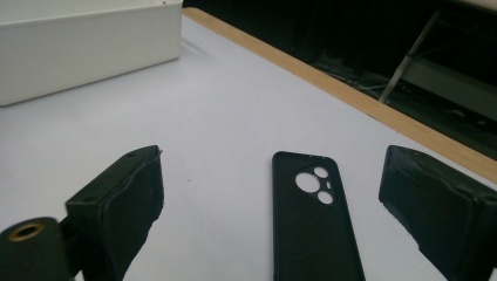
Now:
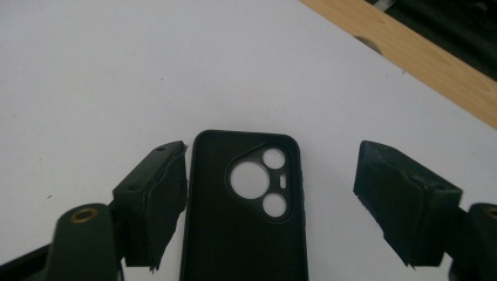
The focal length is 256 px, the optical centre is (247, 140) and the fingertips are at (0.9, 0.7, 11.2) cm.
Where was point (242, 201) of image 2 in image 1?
[304, 193]
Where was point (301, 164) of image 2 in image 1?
[340, 175]
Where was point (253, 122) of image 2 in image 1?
[305, 151]
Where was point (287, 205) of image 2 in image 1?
[333, 198]
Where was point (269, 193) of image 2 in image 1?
[320, 190]
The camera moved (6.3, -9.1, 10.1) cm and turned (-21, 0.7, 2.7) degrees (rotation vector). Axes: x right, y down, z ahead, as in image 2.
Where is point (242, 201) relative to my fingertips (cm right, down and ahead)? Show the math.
In image 1: (304, 193)
Lens distortion: small
With the camera's turn undone = (304, 193) rotated by (21, -0.7, -2.7) degrees = (301, 95)
Shift in y = 95 - 201 = -106 px
Pixels from centre = 95 - 140 = -45 px
Depth = (focal length * move down - pixels from centre * move ahead) / shift = (256 * (-9.1) - (-45) * 10.1) / (-106) = (-2329.6 - (-454.5)) / (-106) = -1875.1 / (-106) = 17.7 cm
Right of the camera = (x - centre x) * depth / focal length = (242 - 247) * 17.7 / 256 = -0.3 cm
Down from the camera = (y - centre y) * depth / focal length = (201 - 140) * 17.7 / 256 = 4.2 cm
From the fingertips = (right, down, depth) - fingertips = (-0.3, 4.2, 17.7) - (0.9, 0.7, 11.2) = (-1.2, 3.5, 6.5) cm
Between the fingers? no
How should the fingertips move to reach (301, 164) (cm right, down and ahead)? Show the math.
In image 1: (340, 175)
Lens distortion: small
With the camera's turn undone = (340, 175) rotated by (21, -0.7, -2.7) degrees = (338, 75)
Shift in y = 75 - 164 = -89 px
Pixels from centre = 75 - 140 = -65 px
Depth = (focal length * move down - pixels from centre * move ahead) / shift = (256 * (-9.1) - (-65) * 10.1) / (-89) = (-2329.6 - (-656.5)) / (-89) = -1673.1 / (-89) = 18.8 cm
Right of the camera = (x - centre x) * depth / focal length = (301 - 247) * 18.8 / 256 = 4.0 cm
Down from the camera = (y - centre y) * depth / focal length = (164 - 140) * 18.8 / 256 = 1.8 cm
From the fingertips = (right, down, depth) - fingertips = (4.0, 1.8, 18.8) - (0.9, 0.7, 11.2) = (3.1, 1.1, 7.6) cm
Between the fingers? no
